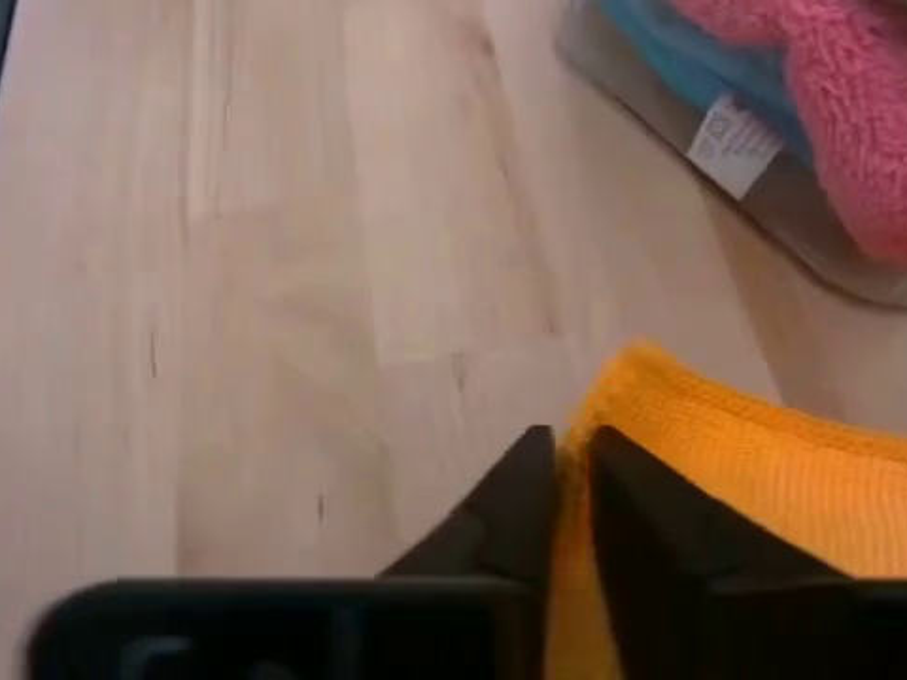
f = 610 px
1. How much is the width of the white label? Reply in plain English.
Just about 0.8 inches.
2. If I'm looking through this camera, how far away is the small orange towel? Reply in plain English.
Estimated at 4.9 inches.
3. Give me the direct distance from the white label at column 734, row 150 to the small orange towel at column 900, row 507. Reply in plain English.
I get 3.6 inches.
